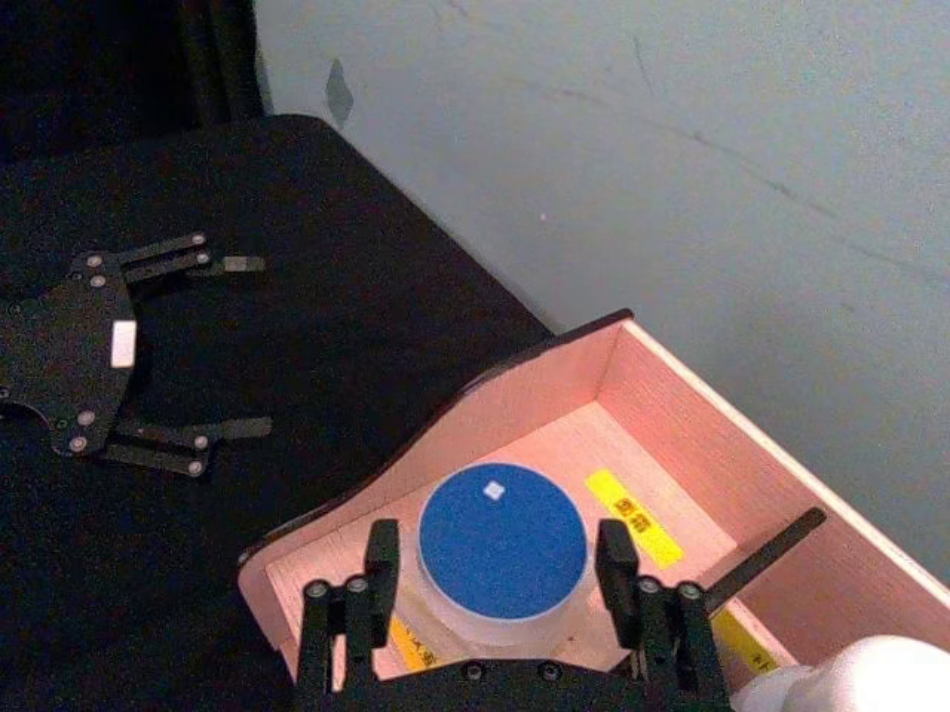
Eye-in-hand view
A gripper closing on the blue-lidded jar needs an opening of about 5.0 centimetres.
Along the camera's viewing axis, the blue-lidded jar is 17.2 centimetres out.
